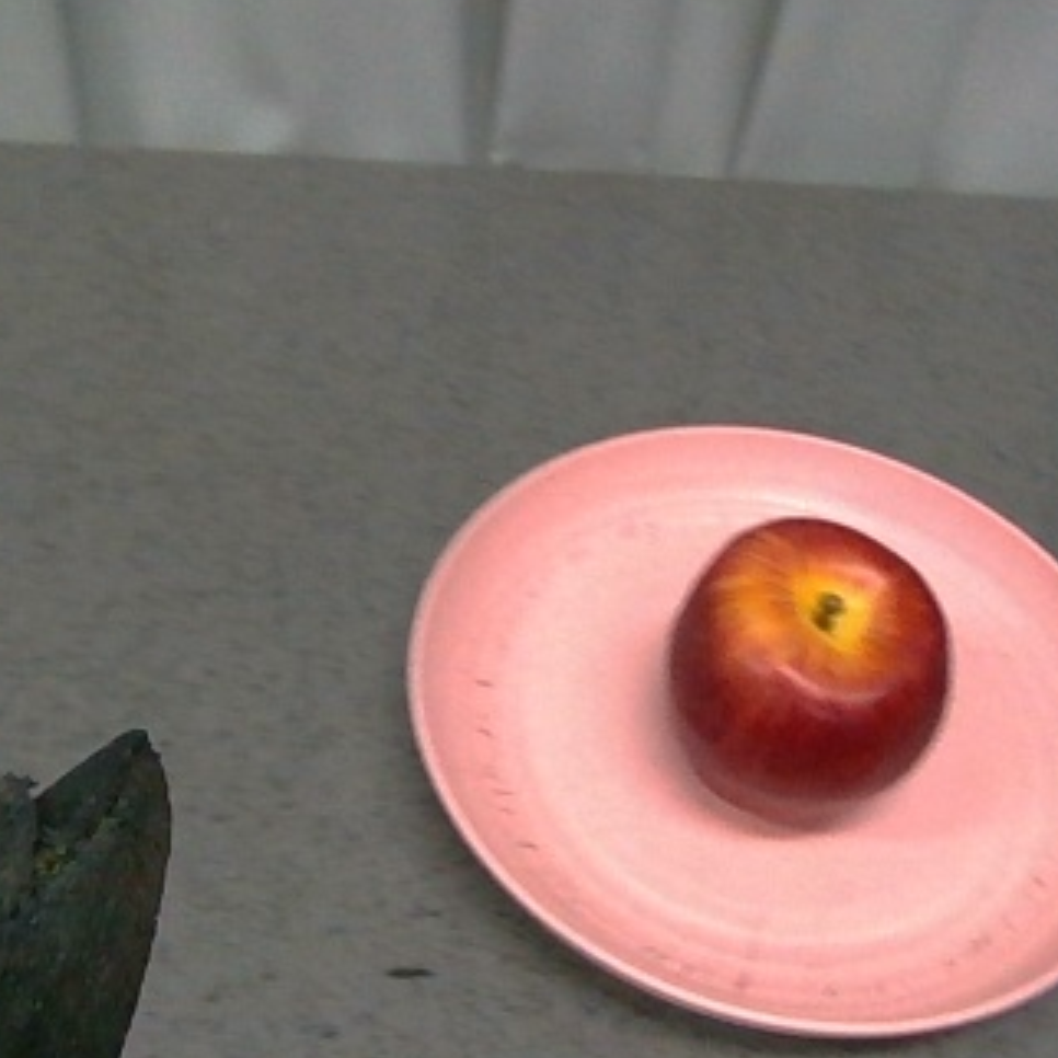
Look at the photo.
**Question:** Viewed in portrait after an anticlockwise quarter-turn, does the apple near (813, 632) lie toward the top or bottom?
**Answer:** top

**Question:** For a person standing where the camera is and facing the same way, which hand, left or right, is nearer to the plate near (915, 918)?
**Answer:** right

